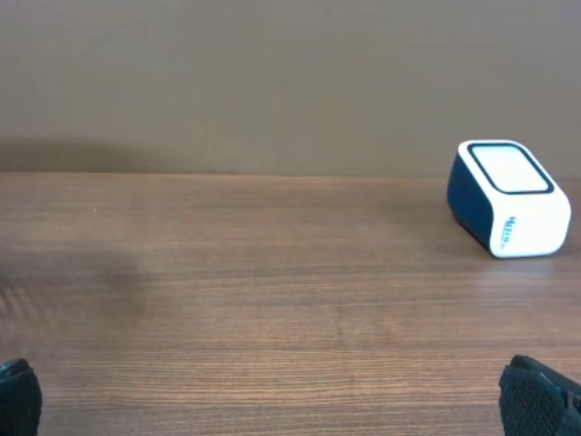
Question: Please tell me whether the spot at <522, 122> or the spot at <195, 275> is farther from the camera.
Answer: I think the spot at <522, 122>.

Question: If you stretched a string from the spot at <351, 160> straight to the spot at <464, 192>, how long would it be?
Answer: approx 0.175 meters

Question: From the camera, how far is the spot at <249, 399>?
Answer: The camera is 0.299 meters from the spot at <249, 399>.

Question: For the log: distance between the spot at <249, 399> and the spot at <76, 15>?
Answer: Straight line: 0.483 meters.

